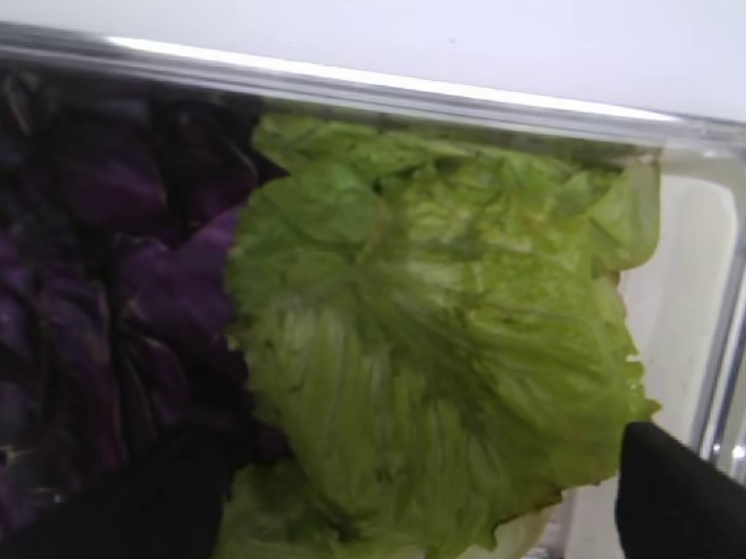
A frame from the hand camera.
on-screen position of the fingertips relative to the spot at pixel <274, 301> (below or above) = below
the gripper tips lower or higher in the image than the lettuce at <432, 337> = lower
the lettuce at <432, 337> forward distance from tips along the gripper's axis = 2.8 cm
